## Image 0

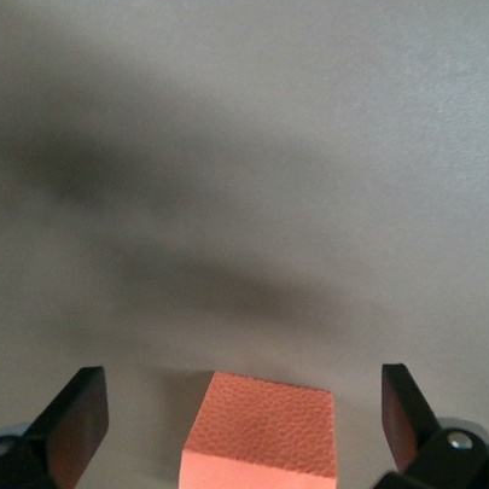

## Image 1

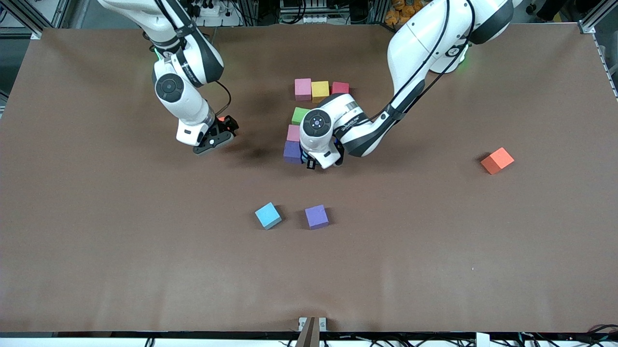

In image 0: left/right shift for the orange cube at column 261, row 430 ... Right: 0.5 cm.
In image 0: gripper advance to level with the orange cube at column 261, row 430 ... 2.5 cm.
